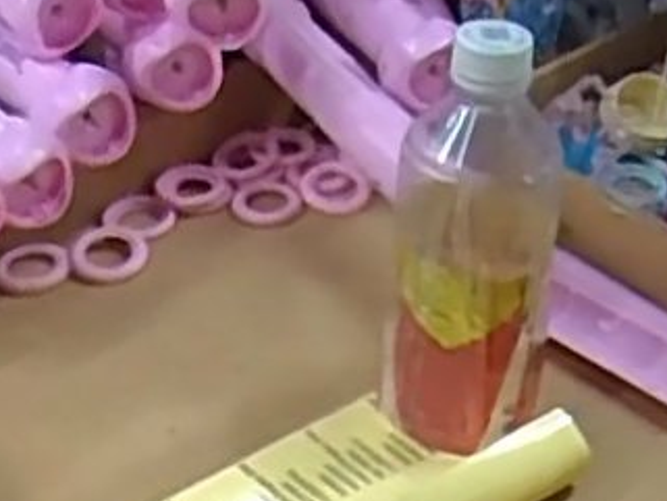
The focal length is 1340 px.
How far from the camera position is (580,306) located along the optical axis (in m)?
0.64

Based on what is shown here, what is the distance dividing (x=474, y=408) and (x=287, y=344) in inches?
4.49

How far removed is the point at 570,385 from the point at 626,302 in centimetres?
5.9

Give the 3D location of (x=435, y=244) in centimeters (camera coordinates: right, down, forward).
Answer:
(4.6, -0.3, 60.3)

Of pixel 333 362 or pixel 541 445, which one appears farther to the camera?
pixel 333 362

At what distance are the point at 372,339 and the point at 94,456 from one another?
13.7 cm

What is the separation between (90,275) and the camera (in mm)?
681

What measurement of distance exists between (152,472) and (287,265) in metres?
0.15

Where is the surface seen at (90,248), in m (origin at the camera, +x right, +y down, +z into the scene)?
(-0.122, -0.001, 0.695)

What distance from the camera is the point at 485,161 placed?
536mm

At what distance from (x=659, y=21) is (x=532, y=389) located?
0.29 metres

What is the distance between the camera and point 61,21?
0.68 m

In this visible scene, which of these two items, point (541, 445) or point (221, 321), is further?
point (221, 321)

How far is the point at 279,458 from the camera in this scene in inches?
22.42

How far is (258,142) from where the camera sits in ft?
2.48

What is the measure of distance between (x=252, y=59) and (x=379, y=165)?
113mm

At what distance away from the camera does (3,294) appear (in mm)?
677

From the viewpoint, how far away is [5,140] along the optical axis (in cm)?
63.8

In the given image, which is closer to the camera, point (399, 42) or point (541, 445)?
point (541, 445)

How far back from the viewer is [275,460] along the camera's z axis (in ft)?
1.87

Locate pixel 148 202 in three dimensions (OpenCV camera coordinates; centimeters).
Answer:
(-9.6, -2.5, 72.0)
